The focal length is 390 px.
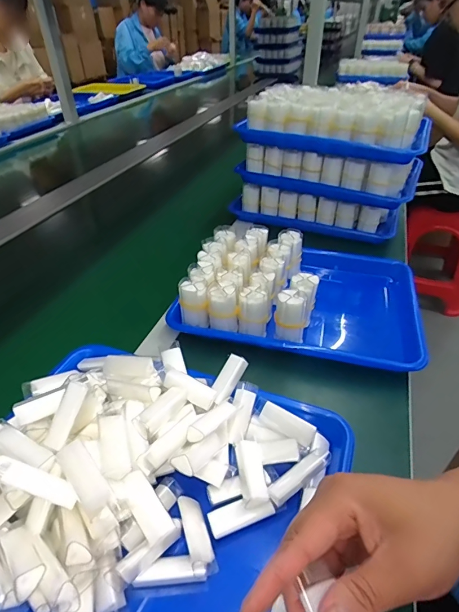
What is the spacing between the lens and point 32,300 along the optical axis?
190.9 centimetres

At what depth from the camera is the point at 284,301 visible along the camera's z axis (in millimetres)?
460

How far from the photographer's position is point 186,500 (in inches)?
13.22

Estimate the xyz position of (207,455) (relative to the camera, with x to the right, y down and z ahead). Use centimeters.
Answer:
(-2.0, 13.5, 34.7)

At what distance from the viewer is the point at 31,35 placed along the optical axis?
1.607 meters

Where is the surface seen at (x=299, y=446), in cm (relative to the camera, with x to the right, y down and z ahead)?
(6.6, 13.3, 36.5)

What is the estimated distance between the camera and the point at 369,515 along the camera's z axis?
0.205 metres

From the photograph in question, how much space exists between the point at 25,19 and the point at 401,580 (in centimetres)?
208.2

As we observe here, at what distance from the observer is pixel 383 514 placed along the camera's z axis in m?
0.205

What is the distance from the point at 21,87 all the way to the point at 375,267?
1.648 meters

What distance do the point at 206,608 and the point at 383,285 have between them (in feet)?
1.726

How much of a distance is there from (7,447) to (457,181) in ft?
5.114

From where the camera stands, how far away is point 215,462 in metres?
0.355

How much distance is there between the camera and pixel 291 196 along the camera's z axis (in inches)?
28.66

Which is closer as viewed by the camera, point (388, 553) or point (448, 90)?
point (388, 553)

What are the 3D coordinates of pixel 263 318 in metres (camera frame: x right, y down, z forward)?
(0.043, 0.015, 0.485)

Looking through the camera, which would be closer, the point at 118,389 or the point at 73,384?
the point at 73,384

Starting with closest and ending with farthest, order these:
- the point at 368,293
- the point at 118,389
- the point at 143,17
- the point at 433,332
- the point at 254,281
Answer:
the point at 118,389 < the point at 254,281 < the point at 368,293 < the point at 433,332 < the point at 143,17

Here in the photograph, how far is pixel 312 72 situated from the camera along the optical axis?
3.564 feet

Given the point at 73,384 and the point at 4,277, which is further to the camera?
the point at 4,277

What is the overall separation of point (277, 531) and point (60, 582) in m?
0.168

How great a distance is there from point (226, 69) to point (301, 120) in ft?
6.890

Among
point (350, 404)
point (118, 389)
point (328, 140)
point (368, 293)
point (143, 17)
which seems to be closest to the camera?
point (118, 389)
